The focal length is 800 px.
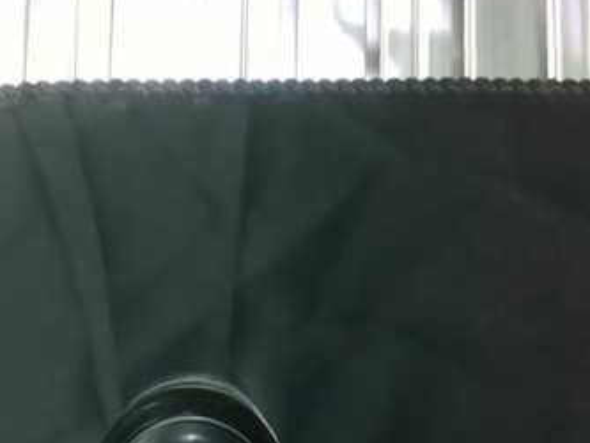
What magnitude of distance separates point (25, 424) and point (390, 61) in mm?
233

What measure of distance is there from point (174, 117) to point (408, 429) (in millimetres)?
174

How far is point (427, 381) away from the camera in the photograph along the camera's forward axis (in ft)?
1.188

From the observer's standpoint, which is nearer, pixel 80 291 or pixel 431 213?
pixel 80 291

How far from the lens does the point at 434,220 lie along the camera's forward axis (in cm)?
37.2

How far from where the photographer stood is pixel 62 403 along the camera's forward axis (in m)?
0.339

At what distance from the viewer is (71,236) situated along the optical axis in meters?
0.348

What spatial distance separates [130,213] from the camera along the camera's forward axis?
1.159ft

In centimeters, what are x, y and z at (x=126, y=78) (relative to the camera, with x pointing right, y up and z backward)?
(-7.7, 6.6, -36.3)

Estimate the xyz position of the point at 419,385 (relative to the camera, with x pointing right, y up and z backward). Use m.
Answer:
(0.054, -0.073, -0.361)

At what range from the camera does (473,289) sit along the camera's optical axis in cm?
37.0

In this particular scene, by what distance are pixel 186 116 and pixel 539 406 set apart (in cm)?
20.3

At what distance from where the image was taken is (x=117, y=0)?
14.49 inches

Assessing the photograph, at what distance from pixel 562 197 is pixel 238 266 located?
150mm

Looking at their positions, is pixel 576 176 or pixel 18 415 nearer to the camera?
pixel 18 415

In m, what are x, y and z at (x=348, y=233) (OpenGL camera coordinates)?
(0.024, -0.005, -0.366)

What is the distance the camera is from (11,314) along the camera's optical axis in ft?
1.117

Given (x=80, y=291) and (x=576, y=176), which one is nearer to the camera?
(x=80, y=291)

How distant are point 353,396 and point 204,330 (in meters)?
0.072

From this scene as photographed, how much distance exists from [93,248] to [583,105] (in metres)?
0.233

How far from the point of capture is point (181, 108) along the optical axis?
363mm
